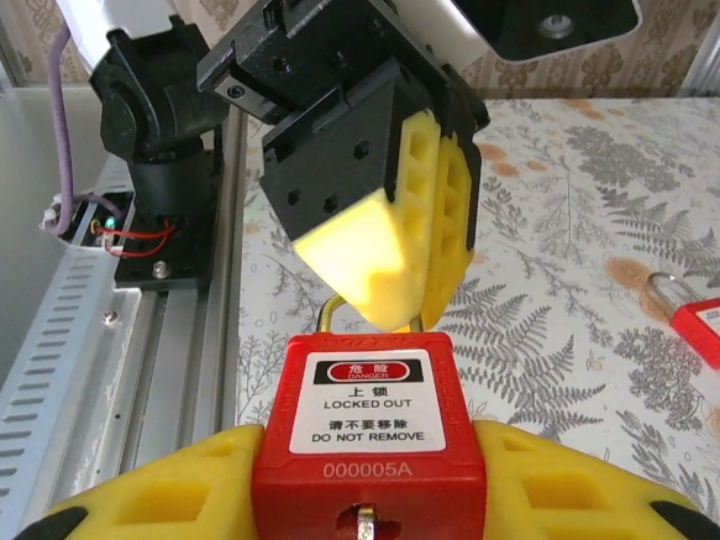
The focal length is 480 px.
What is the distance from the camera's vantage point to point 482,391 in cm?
31.0

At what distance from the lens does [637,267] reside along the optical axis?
409mm

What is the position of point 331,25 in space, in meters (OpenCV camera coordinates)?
(-0.008, -0.069, 0.136)

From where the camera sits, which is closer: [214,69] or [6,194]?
[214,69]

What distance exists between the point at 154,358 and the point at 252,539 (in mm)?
274

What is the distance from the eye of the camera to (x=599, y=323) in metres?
0.358

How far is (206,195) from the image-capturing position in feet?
1.363

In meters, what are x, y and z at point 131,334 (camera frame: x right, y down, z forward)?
(-0.157, 0.044, 0.330)

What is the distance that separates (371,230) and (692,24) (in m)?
0.848

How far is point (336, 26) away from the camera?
0.136m

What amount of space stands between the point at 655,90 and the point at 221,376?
0.826 metres

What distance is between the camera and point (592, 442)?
28.6 centimetres

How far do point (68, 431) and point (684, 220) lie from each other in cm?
54.0

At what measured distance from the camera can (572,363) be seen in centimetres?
32.9

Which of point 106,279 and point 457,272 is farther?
point 106,279

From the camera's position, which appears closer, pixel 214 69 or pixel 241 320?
pixel 214 69

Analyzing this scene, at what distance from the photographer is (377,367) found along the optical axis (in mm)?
102

